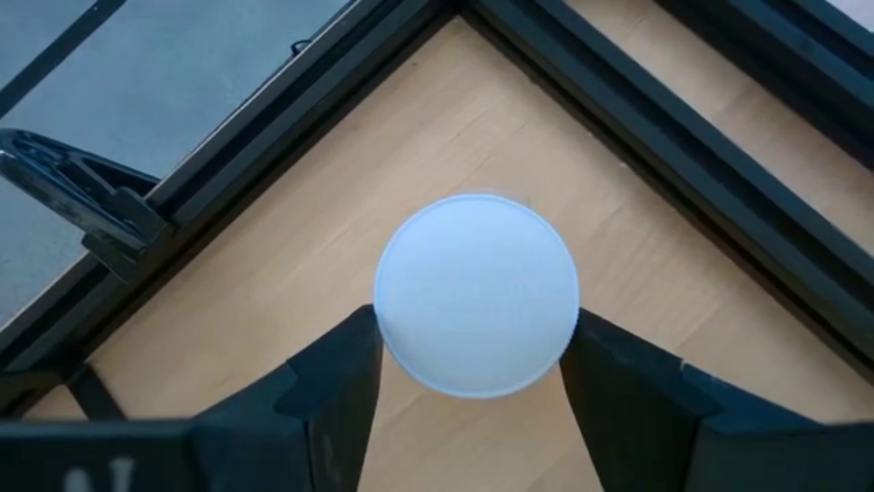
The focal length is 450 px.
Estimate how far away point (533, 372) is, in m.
0.09
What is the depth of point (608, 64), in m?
0.14
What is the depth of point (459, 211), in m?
0.10
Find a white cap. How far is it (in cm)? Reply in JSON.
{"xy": [478, 284], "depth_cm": 9.4}
